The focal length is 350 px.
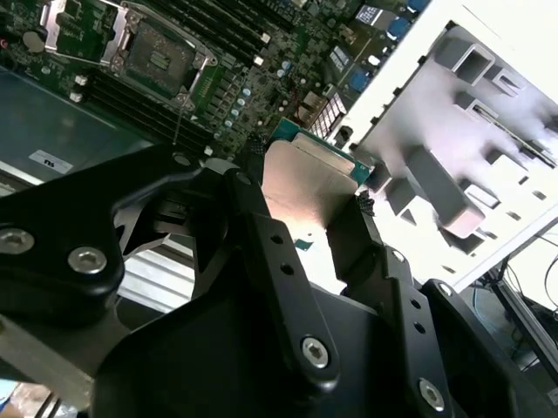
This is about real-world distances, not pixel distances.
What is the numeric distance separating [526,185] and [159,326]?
20.21 inches

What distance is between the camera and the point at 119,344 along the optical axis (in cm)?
6.0

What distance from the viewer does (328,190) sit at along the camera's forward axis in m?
0.150

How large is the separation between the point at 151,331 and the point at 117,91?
0.373m

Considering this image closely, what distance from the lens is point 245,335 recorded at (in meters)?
0.068

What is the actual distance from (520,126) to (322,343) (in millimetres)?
449

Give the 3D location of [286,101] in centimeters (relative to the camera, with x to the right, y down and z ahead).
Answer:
(0.9, -11.1, 36.3)

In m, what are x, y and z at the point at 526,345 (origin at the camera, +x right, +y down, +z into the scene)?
(1.436, 0.797, 1.974)

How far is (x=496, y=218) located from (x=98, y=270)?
1.755ft

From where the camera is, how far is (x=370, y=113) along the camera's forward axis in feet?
0.753

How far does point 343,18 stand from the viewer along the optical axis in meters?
0.331

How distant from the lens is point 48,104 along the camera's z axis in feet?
1.159

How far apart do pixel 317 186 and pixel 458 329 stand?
76 mm

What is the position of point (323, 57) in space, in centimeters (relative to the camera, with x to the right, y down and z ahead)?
(4.6, -15.2, 35.1)

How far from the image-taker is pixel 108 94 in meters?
0.370

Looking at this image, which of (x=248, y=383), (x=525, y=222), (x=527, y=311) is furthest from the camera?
(x=527, y=311)

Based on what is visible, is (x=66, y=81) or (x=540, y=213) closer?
(x=66, y=81)

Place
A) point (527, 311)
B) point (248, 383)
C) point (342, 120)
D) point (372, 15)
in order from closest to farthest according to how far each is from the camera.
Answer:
1. point (248, 383)
2. point (342, 120)
3. point (372, 15)
4. point (527, 311)

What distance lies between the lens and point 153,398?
0.168 ft

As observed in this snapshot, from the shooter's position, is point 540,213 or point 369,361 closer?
point 369,361

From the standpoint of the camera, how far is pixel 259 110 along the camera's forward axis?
37.9 cm

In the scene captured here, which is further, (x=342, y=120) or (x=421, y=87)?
(x=421, y=87)

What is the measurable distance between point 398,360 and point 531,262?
5.698 ft
